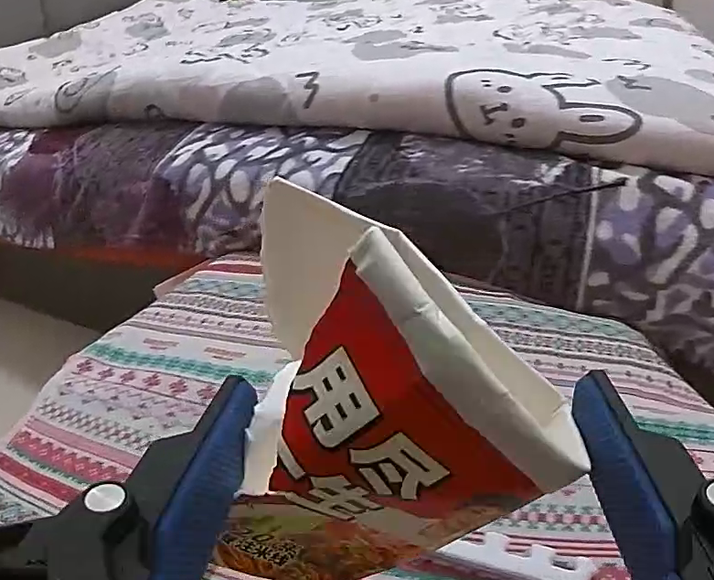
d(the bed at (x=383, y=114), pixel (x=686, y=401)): 17 in
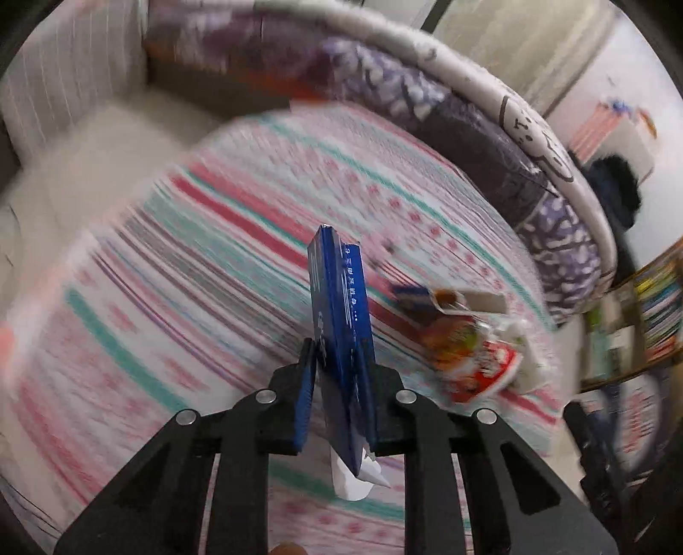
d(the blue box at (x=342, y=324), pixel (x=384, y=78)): 19 in
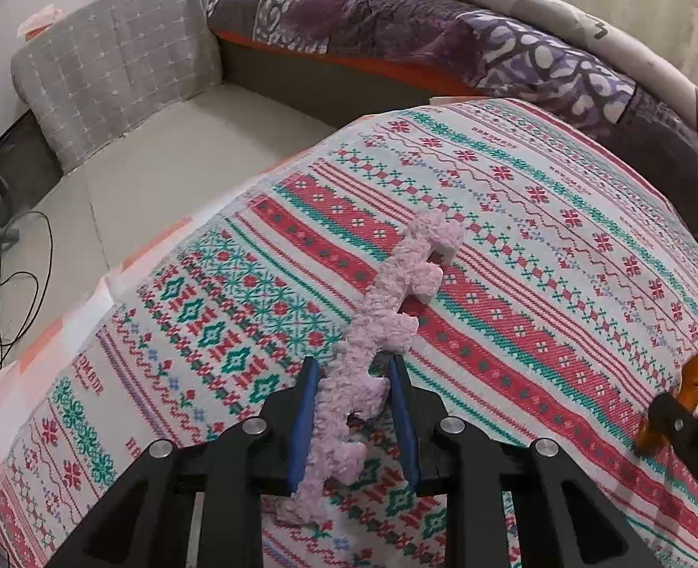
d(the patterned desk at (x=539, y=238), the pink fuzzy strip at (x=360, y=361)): 5 in
